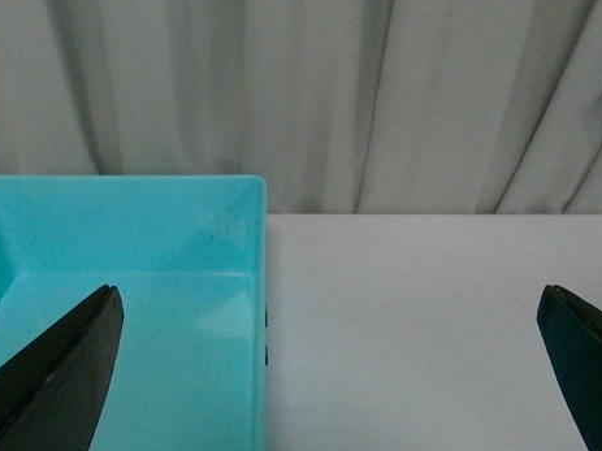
The forward offset of the smooth turquoise bin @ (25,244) from the gripper's fingertips along the tool axis is 11.7 inches.
Centering the tool tip on the smooth turquoise bin calls for a sideways translation of 9.2 inches left.
